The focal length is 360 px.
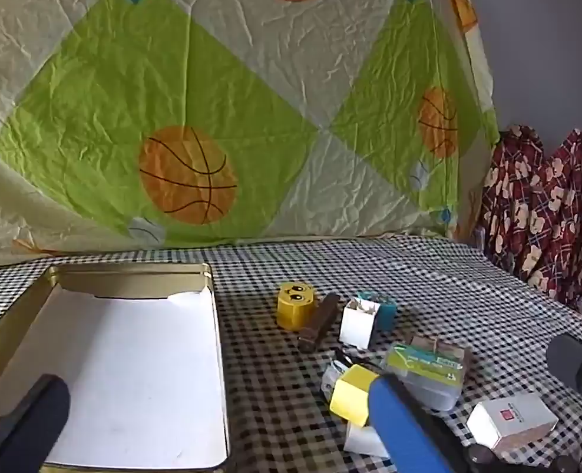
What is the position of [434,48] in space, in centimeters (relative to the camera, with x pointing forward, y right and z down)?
(68.4, 33.9, -42.0)

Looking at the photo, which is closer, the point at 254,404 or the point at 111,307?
the point at 254,404

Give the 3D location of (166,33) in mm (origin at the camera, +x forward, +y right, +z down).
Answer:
(456, -168, -311)

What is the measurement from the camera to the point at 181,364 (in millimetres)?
284

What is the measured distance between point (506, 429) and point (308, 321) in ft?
0.70

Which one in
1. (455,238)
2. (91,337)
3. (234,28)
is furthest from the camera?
(455,238)

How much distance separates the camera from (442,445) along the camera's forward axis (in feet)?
0.23

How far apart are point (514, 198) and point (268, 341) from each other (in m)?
0.82

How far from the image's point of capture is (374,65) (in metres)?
0.63

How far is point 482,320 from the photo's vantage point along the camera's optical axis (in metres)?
0.43

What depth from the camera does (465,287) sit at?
1.758 ft

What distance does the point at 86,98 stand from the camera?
42.9 cm

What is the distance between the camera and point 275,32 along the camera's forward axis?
0.53 meters

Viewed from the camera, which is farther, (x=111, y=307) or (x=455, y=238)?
(x=455, y=238)

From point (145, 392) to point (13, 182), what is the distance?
1.355 feet

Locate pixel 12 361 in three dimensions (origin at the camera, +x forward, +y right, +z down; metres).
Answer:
(0.232, -0.242, 0.108)

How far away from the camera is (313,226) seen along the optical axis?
66.2cm

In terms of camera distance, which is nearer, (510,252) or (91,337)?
(91,337)

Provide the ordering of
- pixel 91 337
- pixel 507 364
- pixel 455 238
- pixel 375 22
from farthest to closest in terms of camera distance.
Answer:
pixel 455 238, pixel 375 22, pixel 507 364, pixel 91 337

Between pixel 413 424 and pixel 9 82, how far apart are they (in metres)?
0.58

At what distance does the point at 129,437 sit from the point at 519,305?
56.0 cm

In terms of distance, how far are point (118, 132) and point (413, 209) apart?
1.946 ft

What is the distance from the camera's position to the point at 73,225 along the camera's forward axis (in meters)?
0.49
